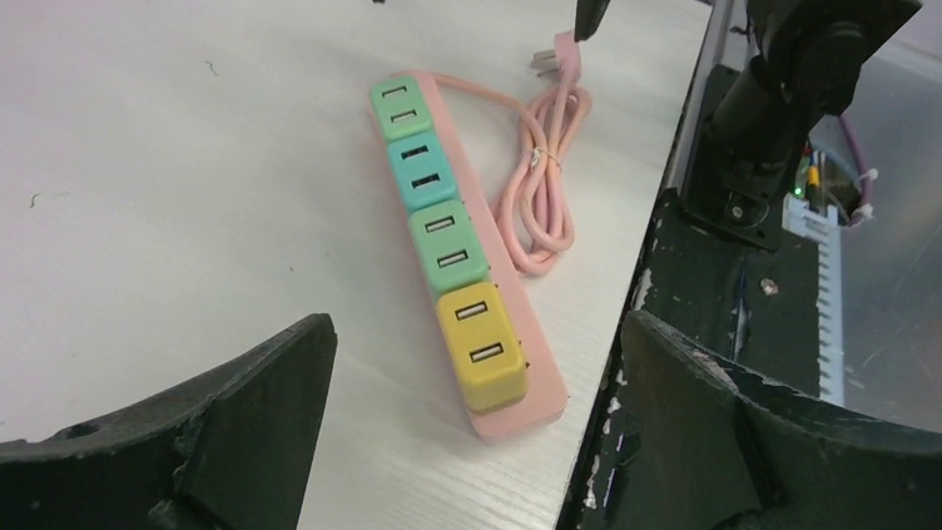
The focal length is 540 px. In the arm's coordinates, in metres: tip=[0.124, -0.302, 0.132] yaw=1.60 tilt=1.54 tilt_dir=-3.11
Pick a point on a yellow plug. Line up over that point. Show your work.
Yellow plug: pixel (482, 342)
Spot straight below the gripper: (434, 459)
Offset right in the picture ~ 0.010 m
Offset up in the picture ~ 0.022 m
Picture right, in the arm's axes = (cos(yaw), sin(yaw)) = (cos(1.60), sin(1.60)) = (-0.029, 1.000)
Picture up, in the arm's axes = (-sin(yaw), cos(yaw)) = (-1.000, -0.029)
Move = offset right * picture right + offset up * picture up = 0.010 * (-0.029, 1.000) + 0.022 * (-1.000, -0.029) = (-0.022, 0.009) m
Target = tip + move = (0.124, -0.302) + (-0.022, 0.009) = (0.102, -0.293) m
Length of the move = sqrt((-0.022)**2 + 0.009**2) = 0.024 m
Lined up to begin with (within 0.02 m)? 0.024 >= 0.02, so no
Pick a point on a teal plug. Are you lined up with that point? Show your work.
Teal plug: pixel (420, 173)
Spot straight below the gripper: (434, 459)
Offset right in the picture ~ -0.020 m
Offset up in the picture ~ 0.102 m
Picture right, in the arm's axes = (cos(yaw), sin(yaw)) = (cos(1.60), sin(1.60)) = (-0.029, 1.000)
Picture up, in the arm's axes = (-sin(yaw), cos(yaw)) = (-1.000, -0.029)
Move = offset right * picture right + offset up * picture up = -0.020 * (-0.029, 1.000) + 0.102 * (-1.000, -0.029) = (-0.101, -0.023) m
Target = tip + move = (0.124, -0.302) + (-0.101, -0.023) = (0.023, -0.325) m
Length of the move = sqrt((-0.101)**2 + (-0.023)**2) = 0.104 m
Lined up (within 0.02 m)? 0.104 >= 0.02, so no
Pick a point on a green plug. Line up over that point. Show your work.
Green plug: pixel (449, 248)
Spot straight below the gripper: (434, 459)
Offset right in the picture ~ -0.005 m (measured in the arm's xy plane; from this camera angle, the point appears right of the landing spot)
Offset up in the picture ~ 0.061 m
Picture right, in the arm's axes = (cos(yaw), sin(yaw)) = (cos(1.60), sin(1.60)) = (-0.029, 1.000)
Picture up, in the arm's axes = (-sin(yaw), cos(yaw)) = (-1.000, -0.029)
Move = offset right * picture right + offset up * picture up = -0.005 * (-0.029, 1.000) + 0.061 * (-1.000, -0.029) = (-0.061, -0.007) m
Target = tip + move = (0.124, -0.302) + (-0.061, -0.007) = (0.063, -0.309) m
Length of the move = sqrt((-0.061)**2 + (-0.007)**2) = 0.061 m
Lined up to begin with (within 0.02 m)? 0.061 >= 0.02, so no
